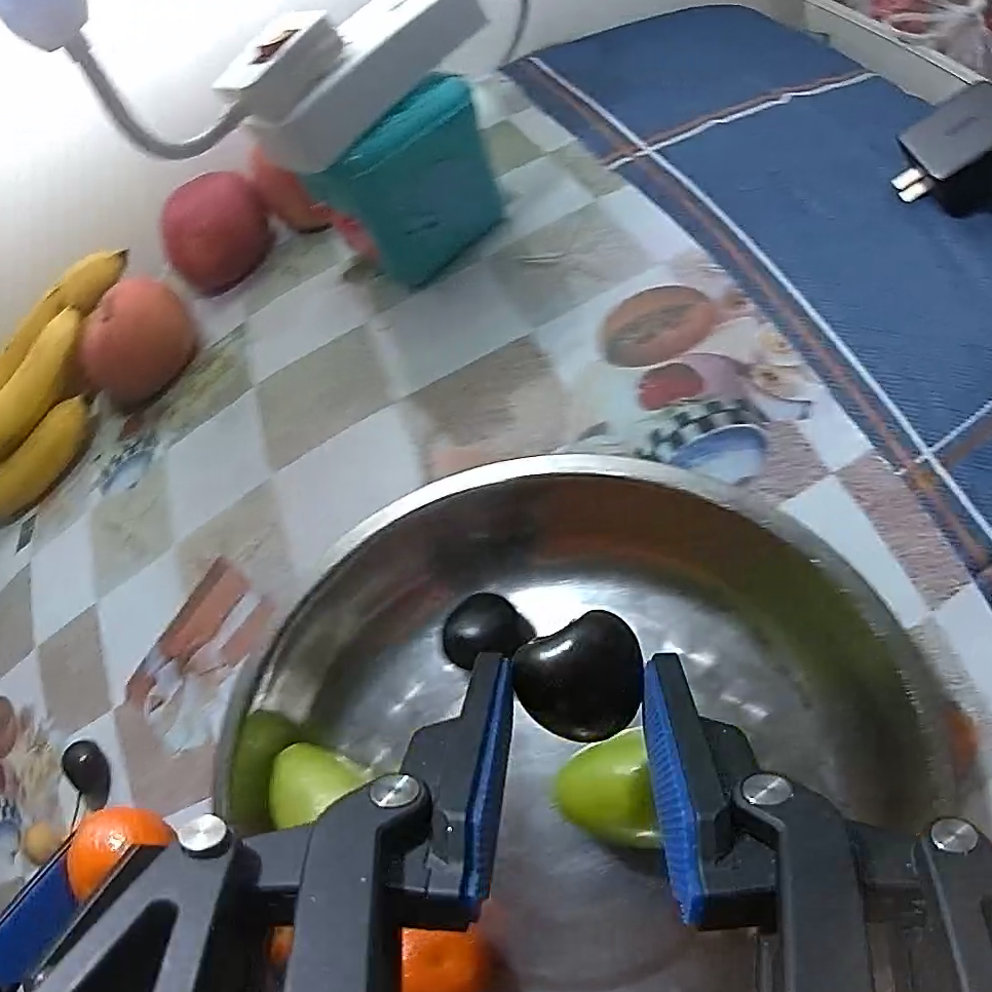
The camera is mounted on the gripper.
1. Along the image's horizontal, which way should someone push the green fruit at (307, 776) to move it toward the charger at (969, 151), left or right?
right
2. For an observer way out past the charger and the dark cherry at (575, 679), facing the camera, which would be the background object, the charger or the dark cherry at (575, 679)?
the dark cherry
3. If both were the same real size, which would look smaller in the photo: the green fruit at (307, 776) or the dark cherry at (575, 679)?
the green fruit
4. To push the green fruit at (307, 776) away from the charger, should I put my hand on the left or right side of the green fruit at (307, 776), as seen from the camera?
right
